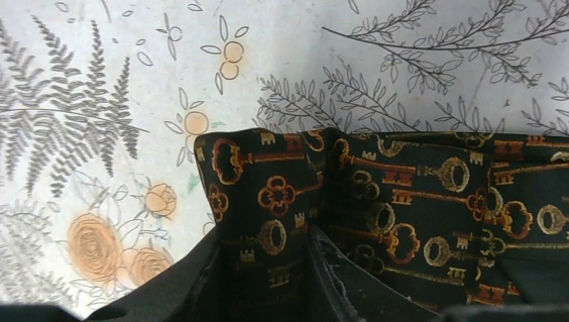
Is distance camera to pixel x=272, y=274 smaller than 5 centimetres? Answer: No.
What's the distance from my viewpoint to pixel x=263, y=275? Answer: Approx. 11.6 centimetres.
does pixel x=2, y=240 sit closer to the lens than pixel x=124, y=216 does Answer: No.
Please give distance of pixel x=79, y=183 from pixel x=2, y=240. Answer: Approx. 8.2 centimetres.
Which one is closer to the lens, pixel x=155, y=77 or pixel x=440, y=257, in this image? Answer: Pixel x=440, y=257.
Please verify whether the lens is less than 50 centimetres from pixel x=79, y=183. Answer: Yes.
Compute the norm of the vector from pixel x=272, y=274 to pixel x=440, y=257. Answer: Approx. 5.8 centimetres.
